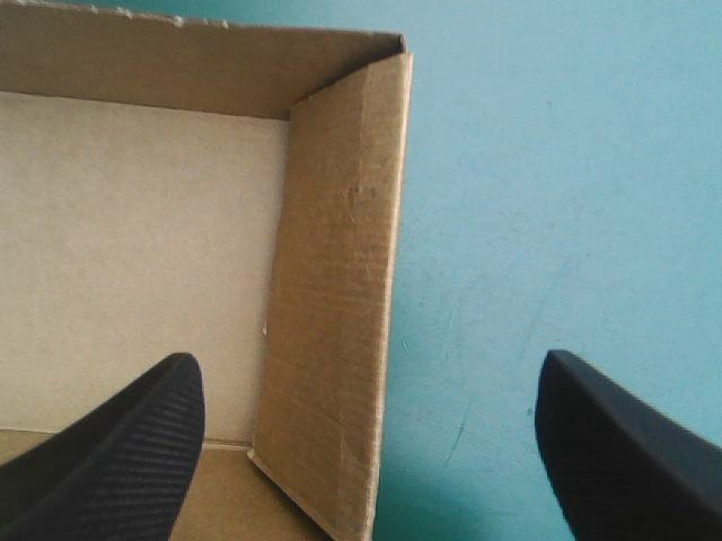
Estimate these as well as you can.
(1) I want to know how far pixel (639, 237) is from the camera. Answer in centimeters.
Solution: Roughly 31.2 centimeters.
(2) From this vantage point, how far off is pixel (216, 382), in centimeters?
Solution: Around 28.6 centimeters.
(3) What depth would a depth sensor at the camera report for pixel (643, 256), in centimeters?
Solution: That's 31.1 centimeters.
(4) Not the pixel distance, the real one: how far is pixel (421, 429) from pixel (213, 198), in centimeters?
Solution: They're about 16.5 centimeters apart.
(5) What's the length of the vector from pixel (643, 256) to pixel (639, 237), in centimeters?
Solution: They're about 1.1 centimeters apart.
(6) what is distance of pixel (213, 198) to the camera
Answer in centimeters.
Solution: Somewhere near 29.5 centimeters.
